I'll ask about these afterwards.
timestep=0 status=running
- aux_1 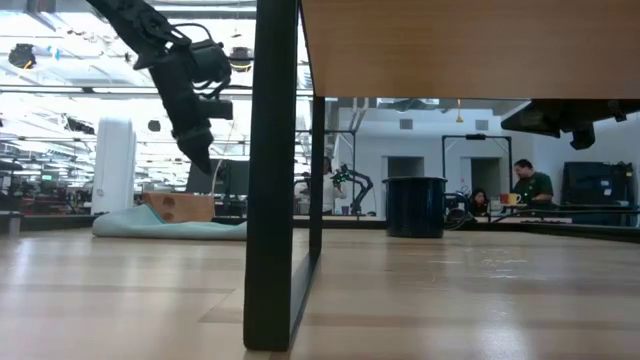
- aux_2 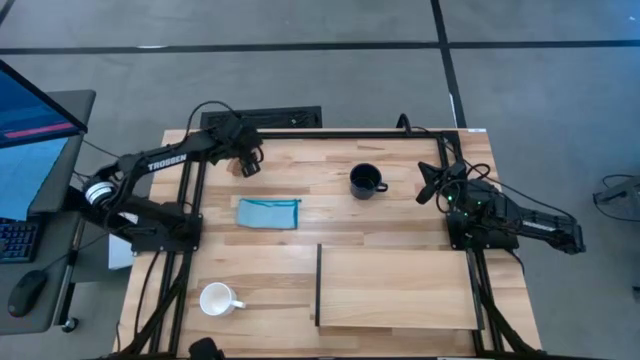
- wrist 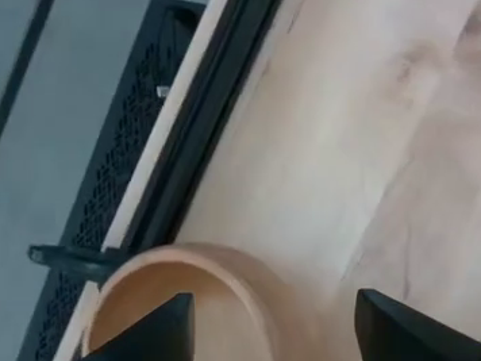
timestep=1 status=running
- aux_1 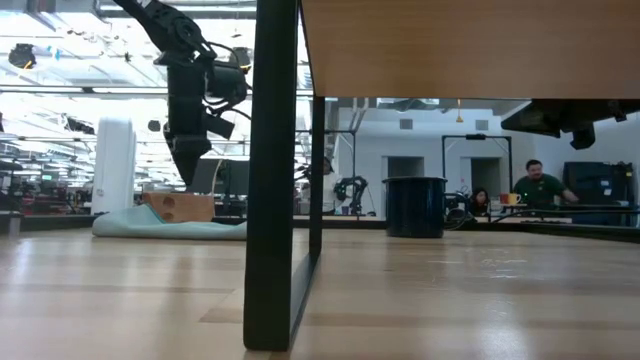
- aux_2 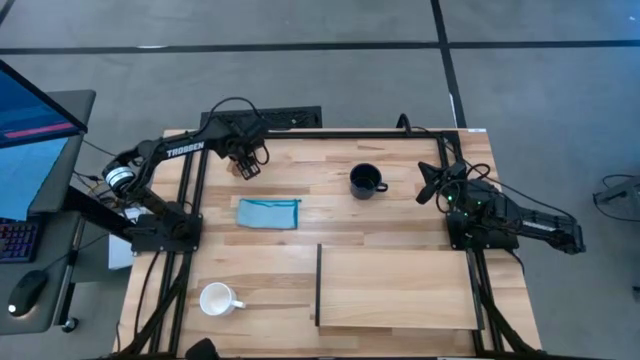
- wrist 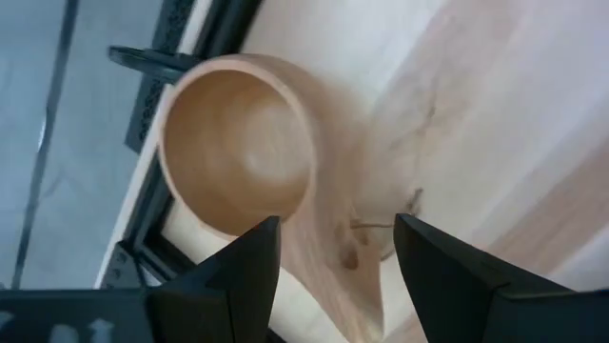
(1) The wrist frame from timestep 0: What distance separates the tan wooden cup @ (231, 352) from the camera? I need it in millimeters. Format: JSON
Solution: {"value_mm": 231}
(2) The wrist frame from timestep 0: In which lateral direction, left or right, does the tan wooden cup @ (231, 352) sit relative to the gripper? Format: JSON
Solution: {"value": "left"}
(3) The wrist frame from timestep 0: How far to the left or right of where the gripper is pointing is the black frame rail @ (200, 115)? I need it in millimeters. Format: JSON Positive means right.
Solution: {"right_mm": -29}
